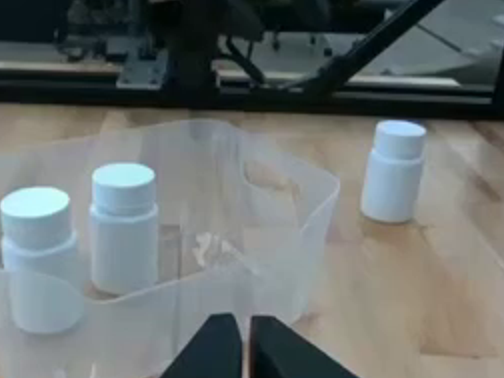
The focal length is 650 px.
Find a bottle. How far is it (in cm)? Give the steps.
Location: (125, 187)
Opposite edges: (91, 229), (157, 229)
Size in the image = 157 - 91 = 66 px
Actual size: about 3.8 cm
Depth = focal length * actual size / size in the image = 650 * 3.8 / 66 = 37.4 cm
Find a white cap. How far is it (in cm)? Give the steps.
Location: (35, 207)
Opposite edges: (1, 218), (69, 218)
Size in the image = 69 - 1 = 68 px
Actual size: about 3.3 cm
Depth = focal length * actual size / size in the image = 650 * 3.3 / 68 = 31.5 cm
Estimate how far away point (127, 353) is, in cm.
31.4
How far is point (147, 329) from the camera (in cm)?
31.4
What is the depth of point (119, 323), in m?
0.303
